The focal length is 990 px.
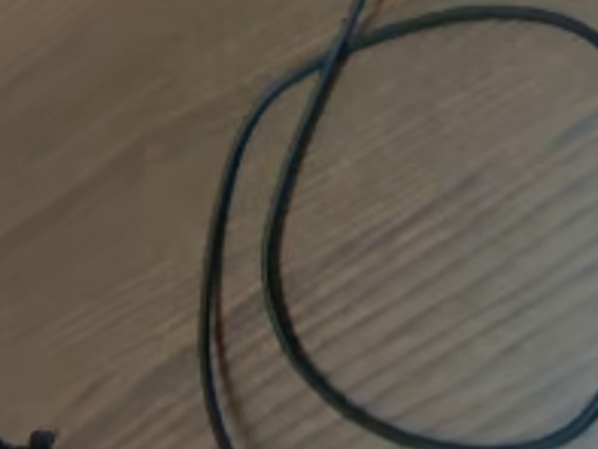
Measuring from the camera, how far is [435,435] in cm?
36.8

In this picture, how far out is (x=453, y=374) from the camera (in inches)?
14.54

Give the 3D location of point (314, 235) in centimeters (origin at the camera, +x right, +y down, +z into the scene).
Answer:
(0.8, 0.4, 42.3)

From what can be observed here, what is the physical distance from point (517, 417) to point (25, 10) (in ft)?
1.211

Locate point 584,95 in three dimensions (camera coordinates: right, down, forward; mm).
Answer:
(108, -49, 363)

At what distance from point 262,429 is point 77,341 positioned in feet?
0.377

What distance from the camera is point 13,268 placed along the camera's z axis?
1.725 feet

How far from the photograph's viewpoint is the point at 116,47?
52.5 centimetres

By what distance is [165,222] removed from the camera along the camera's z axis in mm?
474

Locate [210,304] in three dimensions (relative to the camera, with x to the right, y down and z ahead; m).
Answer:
(-0.034, 0.033, 0.445)

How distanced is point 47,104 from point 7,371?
13.4cm

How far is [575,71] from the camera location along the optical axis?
1.207 feet

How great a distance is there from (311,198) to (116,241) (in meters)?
0.107

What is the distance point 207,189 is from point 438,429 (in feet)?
0.526

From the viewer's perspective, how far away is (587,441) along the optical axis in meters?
0.333

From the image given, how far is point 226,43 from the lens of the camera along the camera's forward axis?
48.2 centimetres

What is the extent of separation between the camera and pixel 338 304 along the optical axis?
407 millimetres
